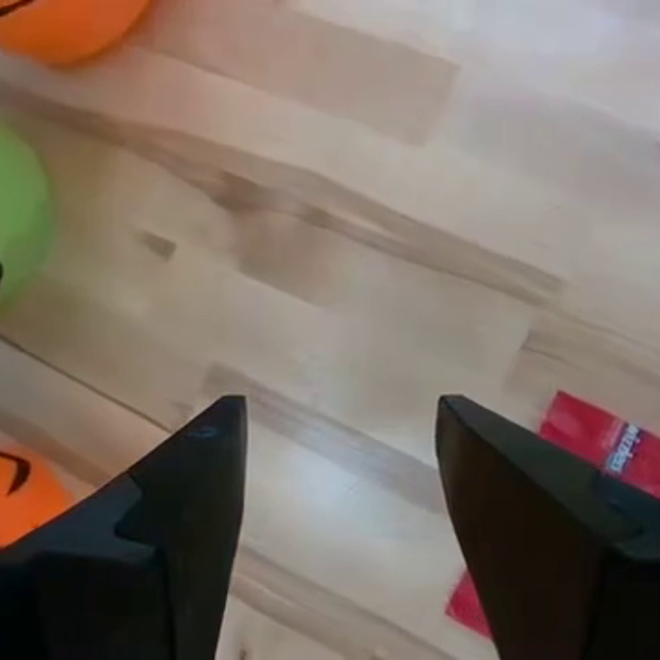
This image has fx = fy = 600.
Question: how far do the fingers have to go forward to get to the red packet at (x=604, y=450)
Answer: 0.125 meters.

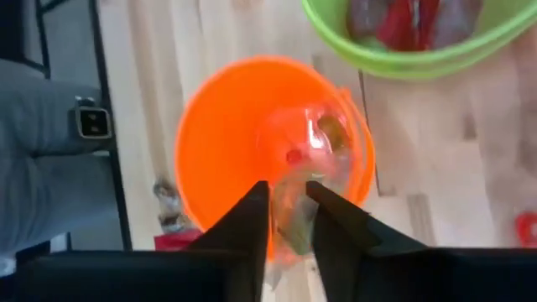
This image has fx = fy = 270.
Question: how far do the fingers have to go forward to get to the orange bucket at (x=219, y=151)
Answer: 0.147 meters.

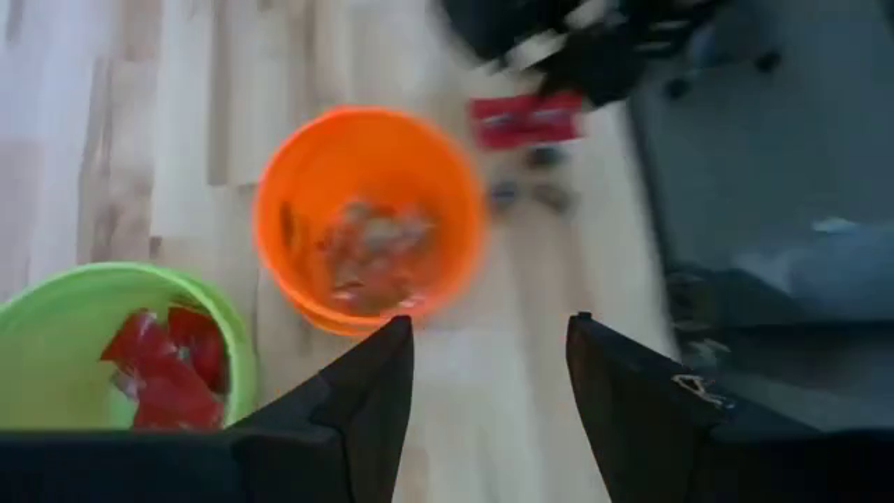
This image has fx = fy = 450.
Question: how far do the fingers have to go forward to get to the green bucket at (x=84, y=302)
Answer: 0.159 meters.

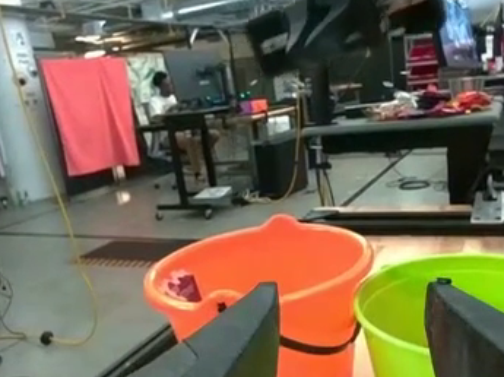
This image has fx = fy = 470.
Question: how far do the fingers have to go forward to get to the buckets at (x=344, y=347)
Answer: 0.176 meters.

